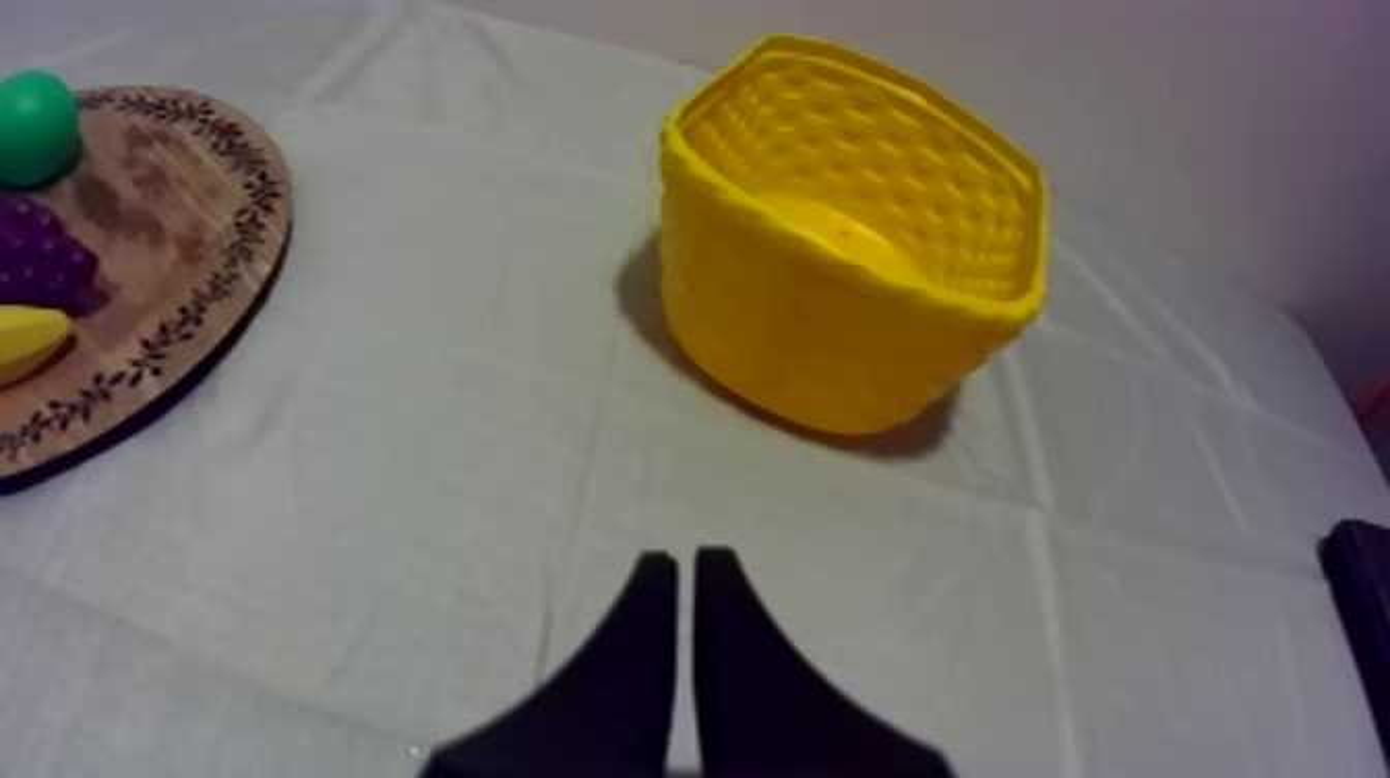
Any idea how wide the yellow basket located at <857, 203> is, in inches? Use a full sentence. The real width of the yellow basket located at <857, 203> is roughly 6.4 in.
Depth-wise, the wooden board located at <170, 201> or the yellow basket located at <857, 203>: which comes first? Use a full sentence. When the wooden board located at <170, 201> and the yellow basket located at <857, 203> are compared by distance to the camera, the closer is the wooden board.
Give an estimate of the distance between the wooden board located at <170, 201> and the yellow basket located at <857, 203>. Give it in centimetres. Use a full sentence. Going straight from the wooden board located at <170, 201> to the yellow basket located at <857, 203> covers 40.3 cm.
